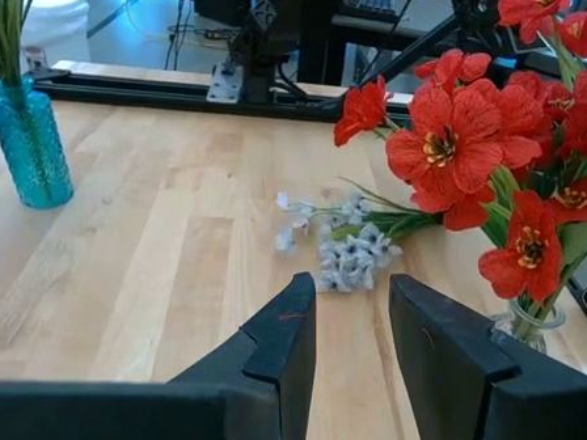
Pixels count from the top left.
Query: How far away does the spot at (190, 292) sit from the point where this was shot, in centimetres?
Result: 40.8 centimetres
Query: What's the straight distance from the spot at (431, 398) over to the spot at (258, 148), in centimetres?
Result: 59.5 centimetres
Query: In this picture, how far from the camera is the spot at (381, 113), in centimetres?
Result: 20.3 centimetres
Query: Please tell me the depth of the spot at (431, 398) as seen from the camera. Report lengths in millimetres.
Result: 77 millimetres
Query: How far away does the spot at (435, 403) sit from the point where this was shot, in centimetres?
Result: 7.6 centimetres
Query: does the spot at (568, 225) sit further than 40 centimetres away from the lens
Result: no
